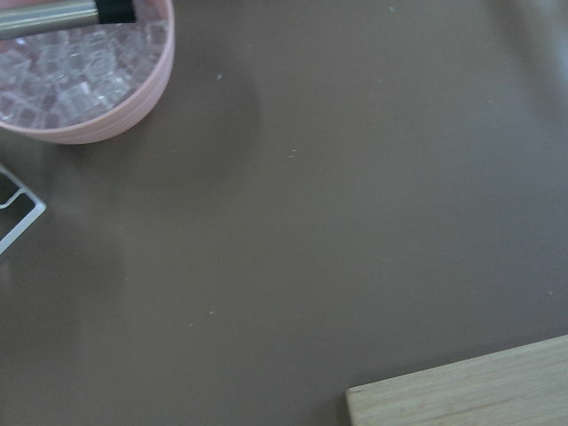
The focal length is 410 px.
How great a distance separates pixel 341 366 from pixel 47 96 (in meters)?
0.372

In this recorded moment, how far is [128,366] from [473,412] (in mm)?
317

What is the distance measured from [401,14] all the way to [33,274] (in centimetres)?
49.0

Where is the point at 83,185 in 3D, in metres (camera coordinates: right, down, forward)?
(-0.208, -0.031, 0.429)

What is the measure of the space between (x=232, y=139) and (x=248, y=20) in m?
0.149

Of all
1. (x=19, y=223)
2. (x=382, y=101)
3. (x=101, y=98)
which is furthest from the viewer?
(x=382, y=101)

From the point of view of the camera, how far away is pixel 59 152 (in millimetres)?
437

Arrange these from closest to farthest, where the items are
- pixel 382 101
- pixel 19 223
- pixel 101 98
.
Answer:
pixel 101 98
pixel 19 223
pixel 382 101

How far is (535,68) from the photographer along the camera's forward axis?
46.9 cm

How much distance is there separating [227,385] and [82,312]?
0.157 m

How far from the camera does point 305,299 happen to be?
404mm

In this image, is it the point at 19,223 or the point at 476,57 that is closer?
the point at 19,223

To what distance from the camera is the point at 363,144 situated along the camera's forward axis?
444 mm

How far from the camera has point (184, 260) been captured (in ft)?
1.349

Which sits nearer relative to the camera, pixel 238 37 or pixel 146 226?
pixel 146 226

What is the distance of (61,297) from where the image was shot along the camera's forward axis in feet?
1.315

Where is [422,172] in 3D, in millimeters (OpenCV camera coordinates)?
(146, -45, 437)

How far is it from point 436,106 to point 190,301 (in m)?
0.334

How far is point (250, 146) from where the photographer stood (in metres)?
0.441

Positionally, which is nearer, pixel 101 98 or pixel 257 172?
pixel 101 98

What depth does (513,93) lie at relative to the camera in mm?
461

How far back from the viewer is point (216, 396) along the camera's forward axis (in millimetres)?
382

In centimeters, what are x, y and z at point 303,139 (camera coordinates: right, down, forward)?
(2.1, -8.1, 44.4)
